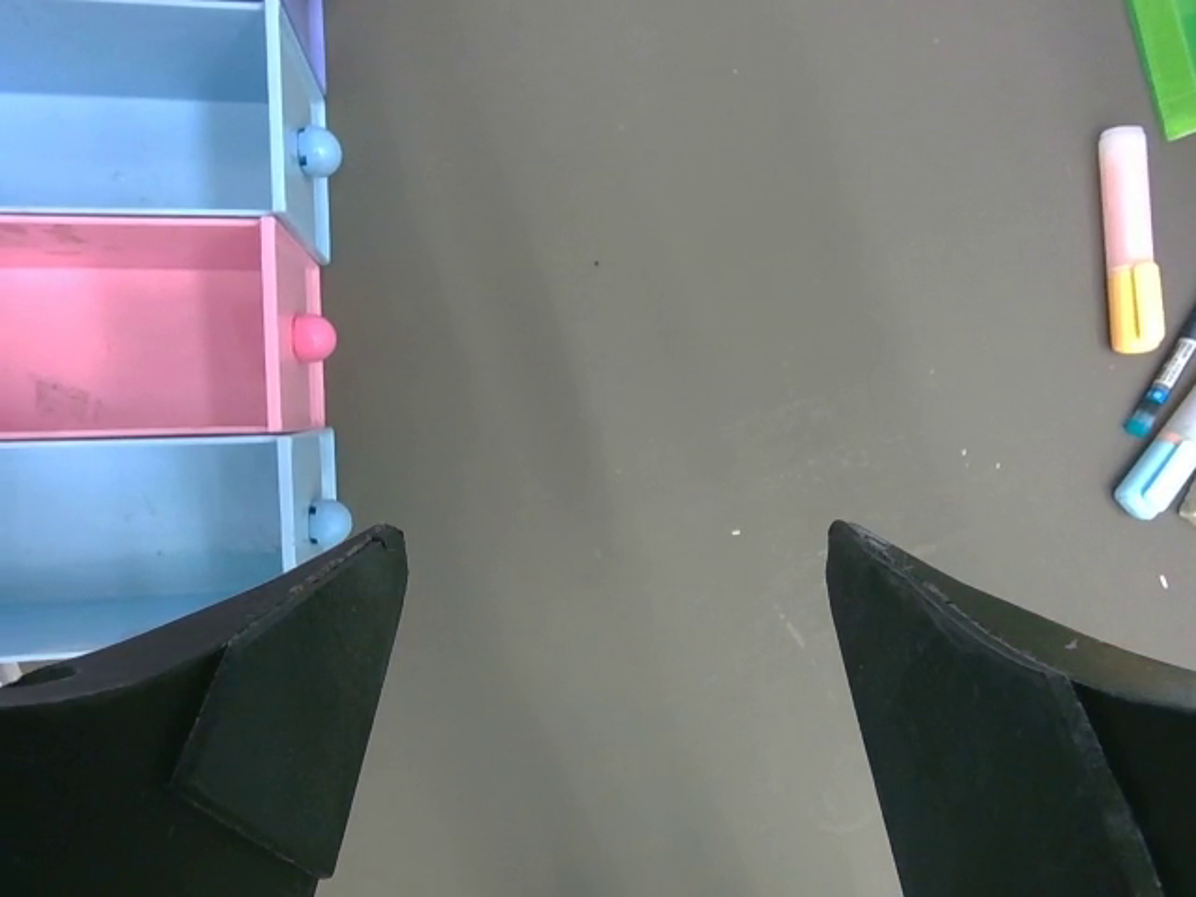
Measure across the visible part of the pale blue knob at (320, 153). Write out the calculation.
Actual size ≈ 1.8 cm
Edge pixels: (320, 128), (320, 176)
Apparent size = 176 - 128 = 48 px
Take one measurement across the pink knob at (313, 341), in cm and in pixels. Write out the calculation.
Actual size ≈ 1.8 cm
Edge pixels: (313, 314), (313, 361)
Apparent size = 361 - 314 = 47 px
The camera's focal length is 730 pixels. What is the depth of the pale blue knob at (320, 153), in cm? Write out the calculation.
Distance from the camera = focal length × actual size / apparent size = 730 × 1.8 / 48 = 27.4 cm
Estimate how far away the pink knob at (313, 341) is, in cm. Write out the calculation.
Distance from the camera = focal length × actual size / apparent size = 730 × 1.8 / 47 = 28.0 cm
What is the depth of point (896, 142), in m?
0.37
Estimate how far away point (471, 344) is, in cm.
33.4
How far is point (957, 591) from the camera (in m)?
0.10
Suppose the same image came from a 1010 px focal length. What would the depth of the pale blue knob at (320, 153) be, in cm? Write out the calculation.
Distance from the camera = focal length × actual size / apparent size = 1010 × 1.8 / 48 = 37.9 cm
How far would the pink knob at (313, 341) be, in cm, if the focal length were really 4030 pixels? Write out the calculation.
Distance from the camera = focal length × actual size / apparent size = 4030 × 1.8 / 47 = 154.3 cm
